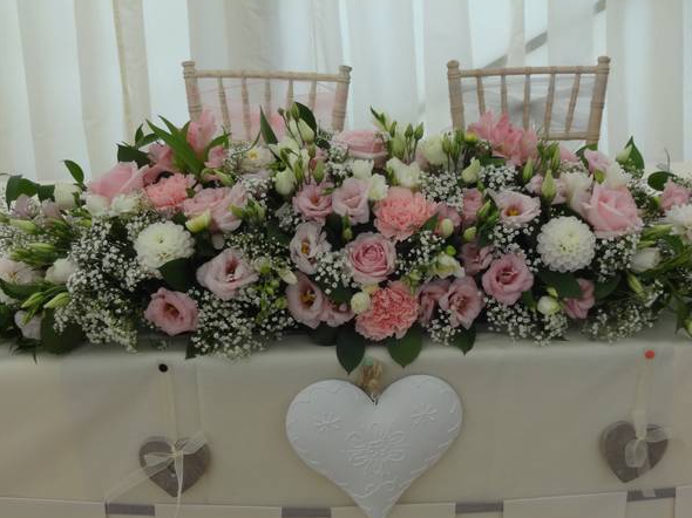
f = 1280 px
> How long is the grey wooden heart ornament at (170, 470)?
Looks like 0.09 metres.
